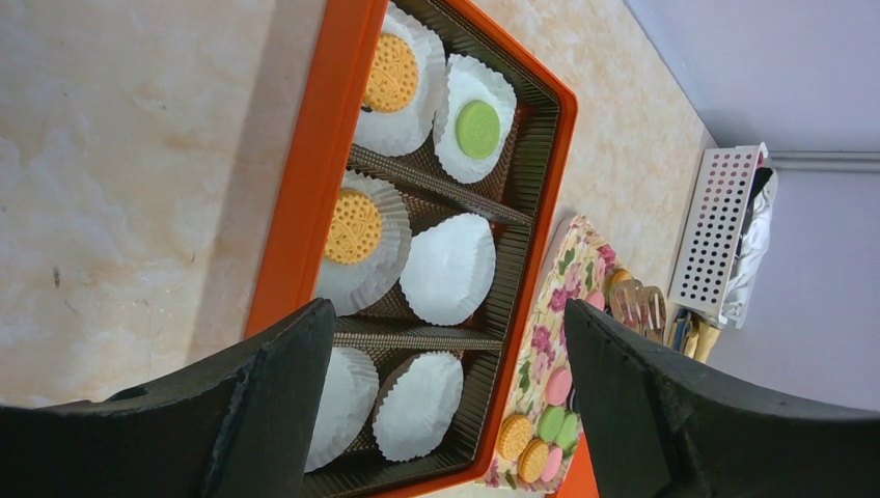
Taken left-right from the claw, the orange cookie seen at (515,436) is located seven centimetres to the right.
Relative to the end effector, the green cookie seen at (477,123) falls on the right.
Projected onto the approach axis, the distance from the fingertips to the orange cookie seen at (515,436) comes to seven centimetres.
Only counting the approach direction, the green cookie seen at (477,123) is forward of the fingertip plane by twenty-two centimetres.
